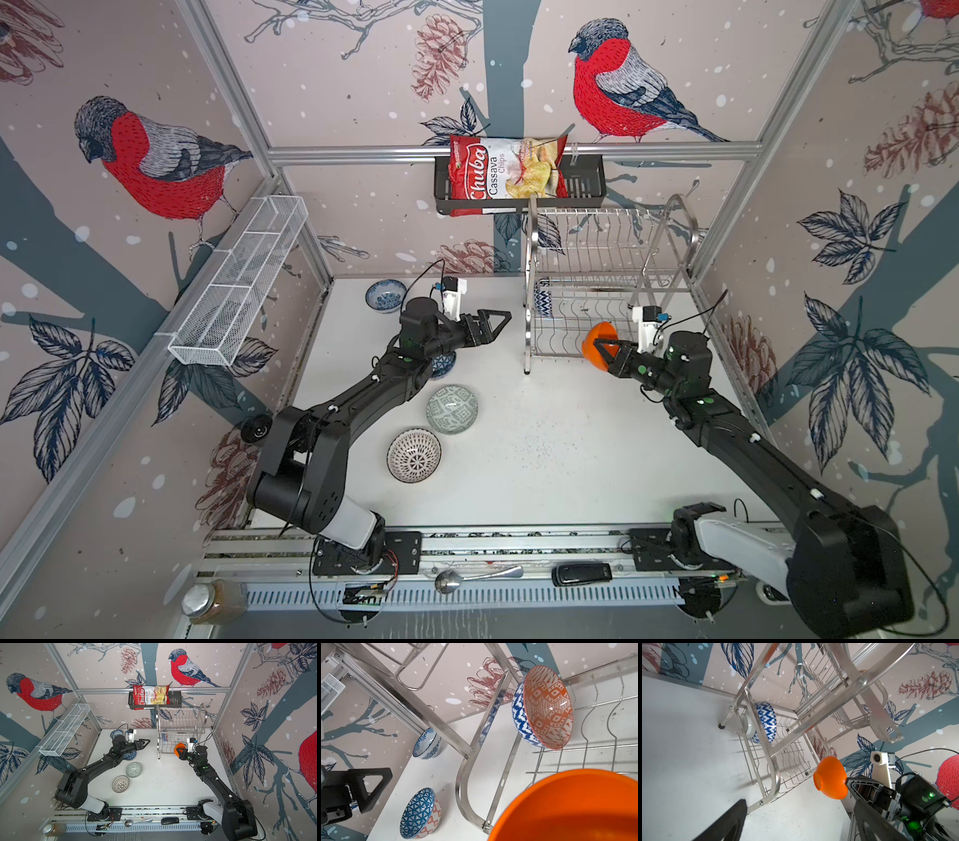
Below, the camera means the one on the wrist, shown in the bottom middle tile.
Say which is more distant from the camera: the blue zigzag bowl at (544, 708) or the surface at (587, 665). The surface at (587, 665) is deeper.
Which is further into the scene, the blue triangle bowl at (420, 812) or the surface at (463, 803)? the blue triangle bowl at (420, 812)
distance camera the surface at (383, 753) 821 millimeters.
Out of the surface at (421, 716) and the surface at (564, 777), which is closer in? It's the surface at (564, 777).
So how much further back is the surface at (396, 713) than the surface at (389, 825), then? The surface at (396, 713) sits 253 millimeters further back.
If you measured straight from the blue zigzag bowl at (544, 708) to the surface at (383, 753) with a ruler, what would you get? About 701 millimeters.
